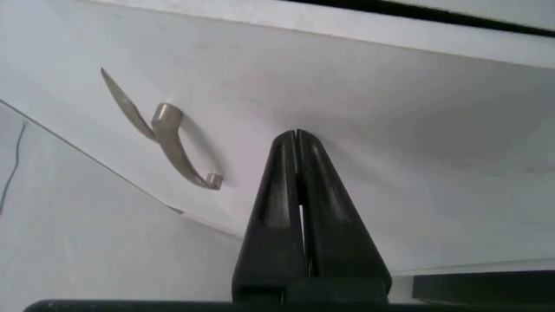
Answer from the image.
Q: Say which is more distant from the camera: point (28, 180) or point (97, 292).
A: point (28, 180)
B: point (97, 292)
A: A
Q: Tell me which of point (62, 286) and point (67, 152) sits nearer to the lens.
A: point (67, 152)
B: point (62, 286)
A: B
Q: Which object lies further away from the lens, point (19, 161) or point (72, 276)?
A: point (72, 276)
B: point (19, 161)
A: B
